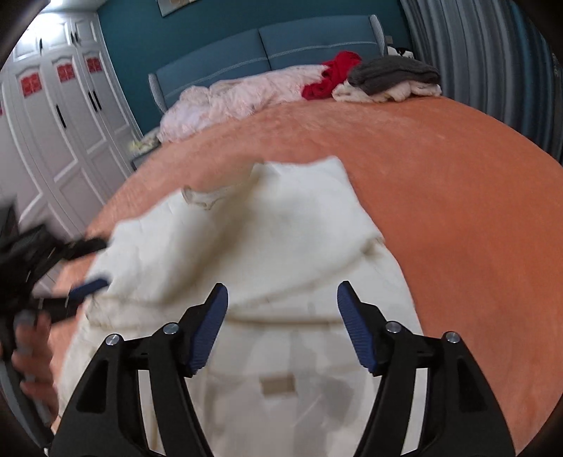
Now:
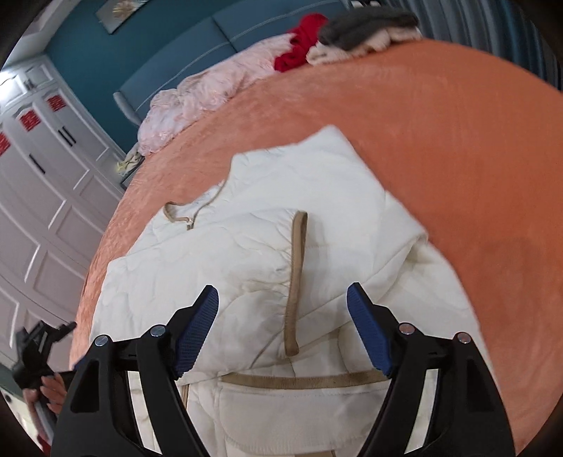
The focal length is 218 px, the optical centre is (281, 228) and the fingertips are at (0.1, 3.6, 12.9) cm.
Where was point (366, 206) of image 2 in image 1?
[345, 216]
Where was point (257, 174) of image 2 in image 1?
[269, 182]
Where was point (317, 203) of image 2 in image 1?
[311, 208]
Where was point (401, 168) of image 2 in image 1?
[381, 198]
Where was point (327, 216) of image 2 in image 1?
[316, 218]
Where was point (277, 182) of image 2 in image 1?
[285, 189]
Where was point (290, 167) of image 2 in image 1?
[296, 180]
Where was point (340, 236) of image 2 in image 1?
[323, 237]
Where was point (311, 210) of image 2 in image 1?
[306, 212]
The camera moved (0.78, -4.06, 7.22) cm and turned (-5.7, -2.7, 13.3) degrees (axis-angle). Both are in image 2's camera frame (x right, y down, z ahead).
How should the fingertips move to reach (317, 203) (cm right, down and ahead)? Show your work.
Same point in image 1: (311, 208)
Lens distortion: small
Corrected for the turn = (311, 208) rotated by (5.7, 2.7, -13.3) degrees = (314, 178)
Shift in y = 178 − 203 = -25 px
Pixels from centre = 178 − 228 = -50 px
Depth = (focal length × move down − pixels from centre × move ahead) ÷ shift = (218 × (-4.06) − (-50) × 7.22) ÷ (-25) = (-885.08 − (-361)) ÷ (-25) = -524.08 ÷ (-25) = 21.0 cm
Right of the camera = (x − centre x) × depth ÷ focal length = (317 − 281) × 21.0 ÷ 218 = 3.5 cm
Down from the camera = (y − centre y) × depth ÷ focal length = (203 − 228) × 21.0 ÷ 218 = -2.4 cm
Offset = (right, down, depth) − fingertips = (3.5, -2.4, 21.0) − (0.1, 3.6, 12.9) = (3.4, -6.0, 8.1) cm
Between the fingers? no
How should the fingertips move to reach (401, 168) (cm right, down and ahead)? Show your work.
Same point in image 1: (381, 198)
Lens distortion: too large to triangulate
Estimated depth ≈ 21.5 cm
Right of the camera ≈ 13.8 cm
Down from the camera ≈ -6.9 cm
Offset = (right, down, depth) − fingertips = (13.8, -6.9, 21.5) − (0.1, 3.6, 12.9) = (13.7, -10.5, 8.6) cm
Between the fingers? no
